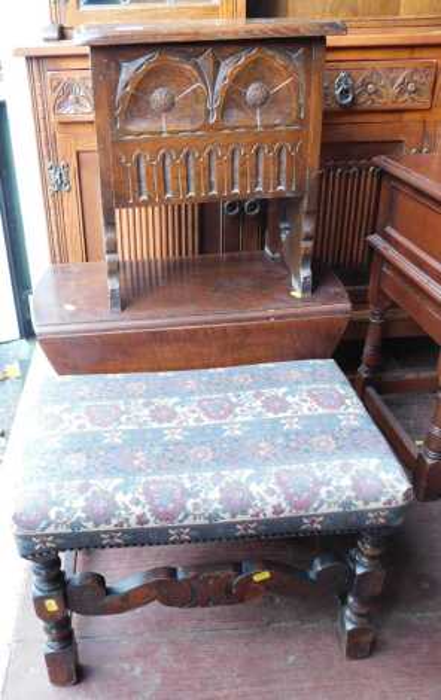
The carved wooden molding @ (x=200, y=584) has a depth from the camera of 5.8 ft.
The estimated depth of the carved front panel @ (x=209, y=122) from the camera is 6.6 ft.
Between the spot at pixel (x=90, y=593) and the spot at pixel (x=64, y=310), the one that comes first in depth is the spot at pixel (x=90, y=593).
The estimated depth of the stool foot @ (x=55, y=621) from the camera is 5.8 ft.
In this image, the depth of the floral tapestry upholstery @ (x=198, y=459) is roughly 5.7 ft.
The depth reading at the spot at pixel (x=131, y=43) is 6.2 ft.
